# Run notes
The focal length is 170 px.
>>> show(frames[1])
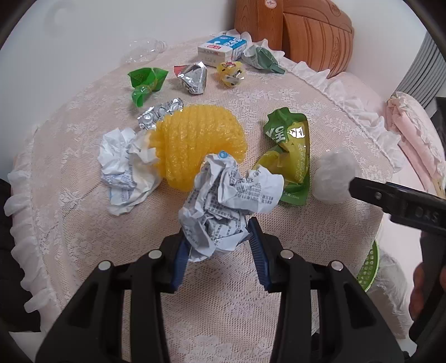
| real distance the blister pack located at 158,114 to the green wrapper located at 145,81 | 6.2 cm. |
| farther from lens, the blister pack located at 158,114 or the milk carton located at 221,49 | The milk carton. |
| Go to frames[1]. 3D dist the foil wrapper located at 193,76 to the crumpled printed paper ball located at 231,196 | 22.2 cm. |
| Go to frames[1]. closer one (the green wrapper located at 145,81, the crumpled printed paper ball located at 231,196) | The crumpled printed paper ball. |
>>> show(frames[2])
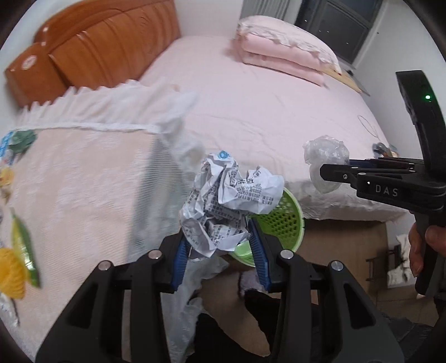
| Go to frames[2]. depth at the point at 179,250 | 8.4 cm. |
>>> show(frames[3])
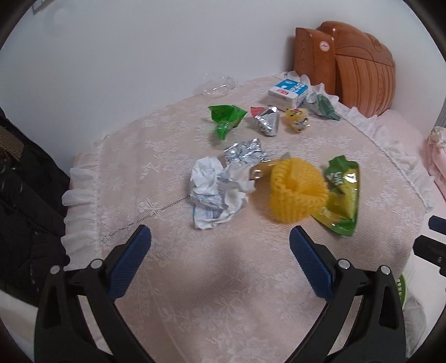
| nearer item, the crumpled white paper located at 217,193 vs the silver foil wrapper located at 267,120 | The crumpled white paper. |
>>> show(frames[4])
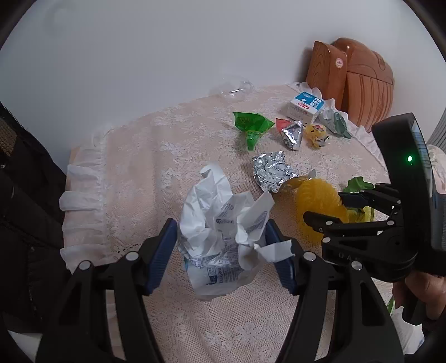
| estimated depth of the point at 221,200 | 12.2 cm. |
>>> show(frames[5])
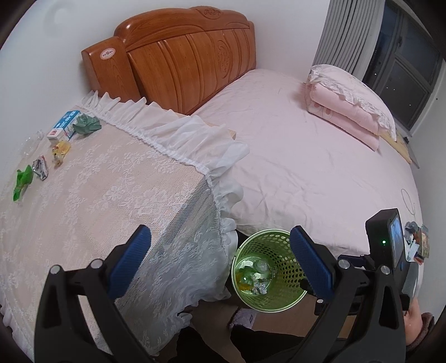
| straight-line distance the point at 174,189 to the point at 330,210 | 63.3 cm. |
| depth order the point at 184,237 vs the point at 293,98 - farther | The point at 293,98. |
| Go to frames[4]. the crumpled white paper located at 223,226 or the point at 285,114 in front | The crumpled white paper located at 223,226. |
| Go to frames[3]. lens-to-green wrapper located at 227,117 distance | 28.7 cm. |
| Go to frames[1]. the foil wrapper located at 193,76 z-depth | 22.6 cm. |
